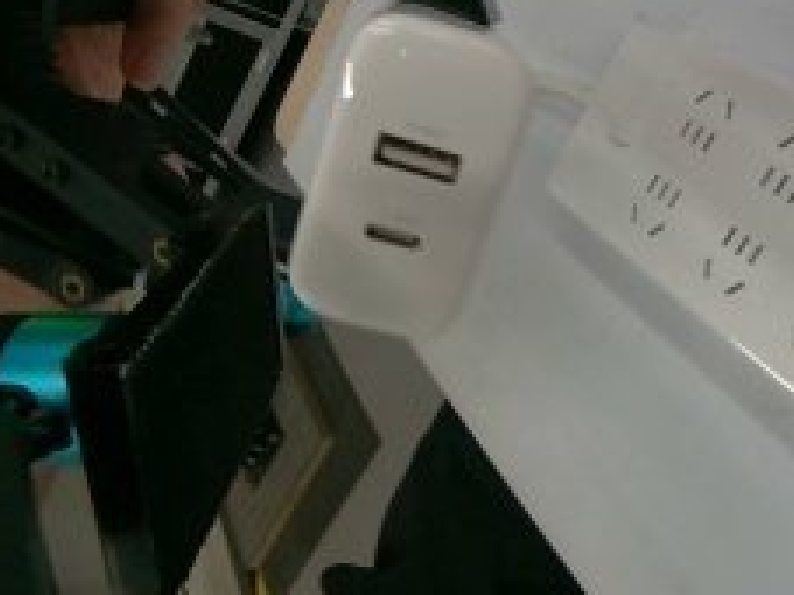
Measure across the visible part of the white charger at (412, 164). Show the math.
Real size ≈ 4.9 cm
Endpoints: (364, 327), (456, 22)
Size in pixels = √((456 − 364)² + (327 − 22)²) = 319 px
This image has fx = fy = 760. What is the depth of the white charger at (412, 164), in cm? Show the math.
Depth = focal length × real size / size in pixels = 760 × 4.9 / 319 = 11.7 cm
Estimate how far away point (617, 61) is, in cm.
33.5
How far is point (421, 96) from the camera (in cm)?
11.1
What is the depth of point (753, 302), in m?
0.265
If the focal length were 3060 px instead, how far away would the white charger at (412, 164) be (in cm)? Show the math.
Depth = focal length × real size / size in pixels = 3060 × 4.9 / 319 = 47.0 cm
